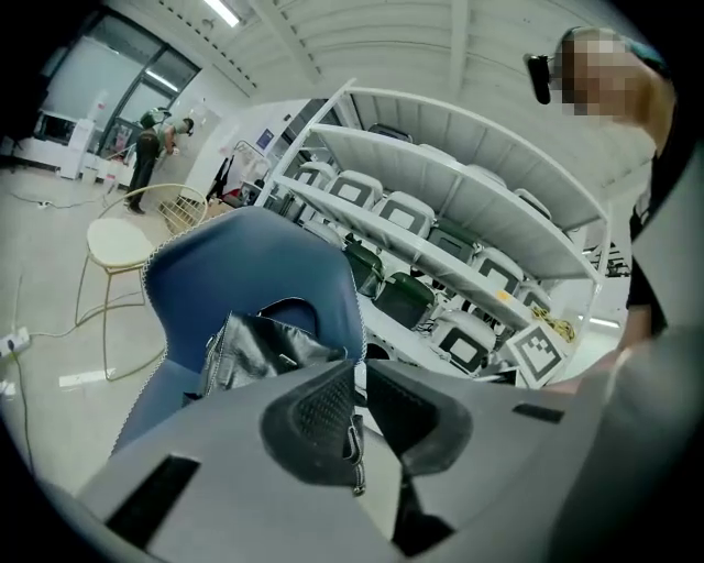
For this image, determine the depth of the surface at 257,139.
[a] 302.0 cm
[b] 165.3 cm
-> [a] 302.0 cm
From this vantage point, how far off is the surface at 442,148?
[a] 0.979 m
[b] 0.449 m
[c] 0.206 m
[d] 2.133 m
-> [a] 0.979 m
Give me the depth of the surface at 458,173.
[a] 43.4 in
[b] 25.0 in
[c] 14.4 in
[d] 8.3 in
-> [b] 25.0 in
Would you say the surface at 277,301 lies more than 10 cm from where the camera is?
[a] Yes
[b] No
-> [a] Yes
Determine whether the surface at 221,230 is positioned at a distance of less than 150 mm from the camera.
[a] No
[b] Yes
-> [a] No
